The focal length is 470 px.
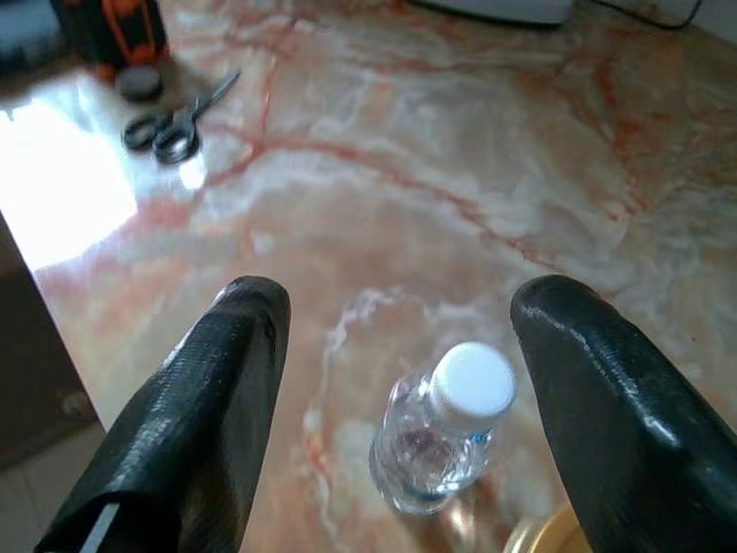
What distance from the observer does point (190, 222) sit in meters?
0.364

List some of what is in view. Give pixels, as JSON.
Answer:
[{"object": "upright water bottle", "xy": [443, 444]}]

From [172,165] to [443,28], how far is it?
37.7 centimetres

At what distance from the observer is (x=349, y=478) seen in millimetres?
271

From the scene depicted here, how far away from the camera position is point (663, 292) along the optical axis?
373 mm

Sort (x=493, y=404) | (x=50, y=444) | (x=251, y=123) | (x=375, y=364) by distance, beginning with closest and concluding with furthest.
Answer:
(x=493, y=404)
(x=375, y=364)
(x=251, y=123)
(x=50, y=444)

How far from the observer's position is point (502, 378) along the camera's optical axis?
0.168 m

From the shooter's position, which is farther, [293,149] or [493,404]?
[293,149]

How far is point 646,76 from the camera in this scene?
56.3cm

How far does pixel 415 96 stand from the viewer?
0.484 m

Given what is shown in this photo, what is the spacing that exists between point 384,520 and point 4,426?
1016 mm

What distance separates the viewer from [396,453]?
21.5 cm

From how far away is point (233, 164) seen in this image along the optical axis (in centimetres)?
40.3

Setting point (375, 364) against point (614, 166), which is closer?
point (375, 364)

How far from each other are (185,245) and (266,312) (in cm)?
29.1

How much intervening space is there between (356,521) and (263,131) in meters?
0.332

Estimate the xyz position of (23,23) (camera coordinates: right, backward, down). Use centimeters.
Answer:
(-32.6, -43.5, -23.6)

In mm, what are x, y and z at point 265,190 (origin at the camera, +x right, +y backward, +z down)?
(-89, -389, -71)
